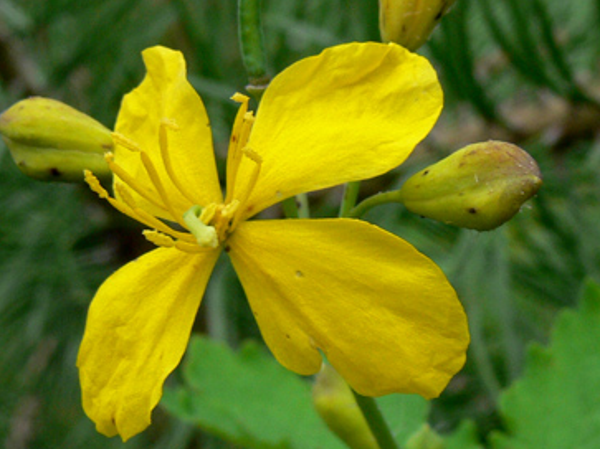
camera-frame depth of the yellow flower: 6.4 centimeters
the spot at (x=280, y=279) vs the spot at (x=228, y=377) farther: the spot at (x=228, y=377)
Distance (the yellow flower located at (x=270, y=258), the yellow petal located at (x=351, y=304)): 0.5 centimeters
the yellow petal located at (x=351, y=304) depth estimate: 6.1 centimeters
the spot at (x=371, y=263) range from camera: 6.0 centimeters
